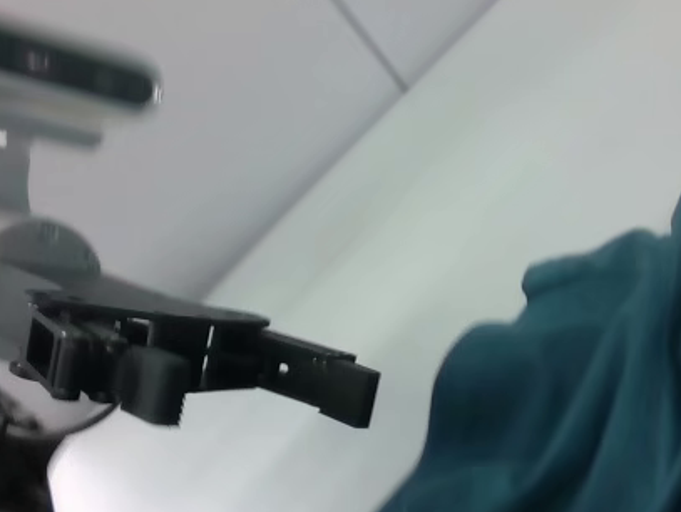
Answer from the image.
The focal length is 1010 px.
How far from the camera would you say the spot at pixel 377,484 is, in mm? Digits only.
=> 477
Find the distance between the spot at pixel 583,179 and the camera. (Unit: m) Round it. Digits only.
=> 0.54
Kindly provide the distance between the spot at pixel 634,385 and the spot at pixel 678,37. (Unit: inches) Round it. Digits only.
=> 11
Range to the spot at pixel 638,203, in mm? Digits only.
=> 482
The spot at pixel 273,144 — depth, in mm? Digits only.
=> 852
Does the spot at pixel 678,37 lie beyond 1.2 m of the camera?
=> No
